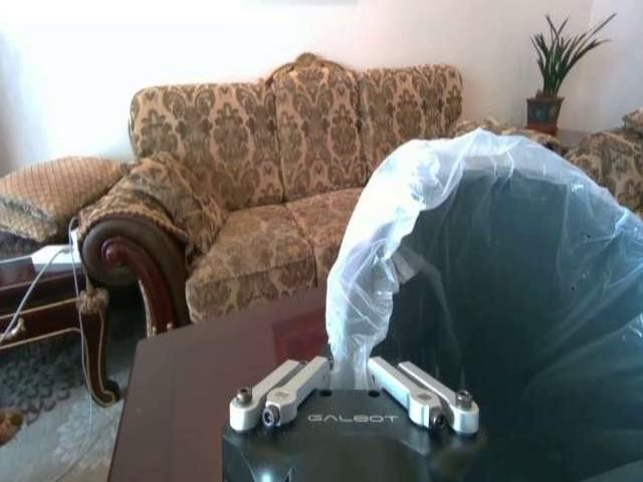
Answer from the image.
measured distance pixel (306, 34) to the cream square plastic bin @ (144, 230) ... Not found
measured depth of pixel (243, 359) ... 79 cm
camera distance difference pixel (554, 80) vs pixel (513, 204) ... 224 cm
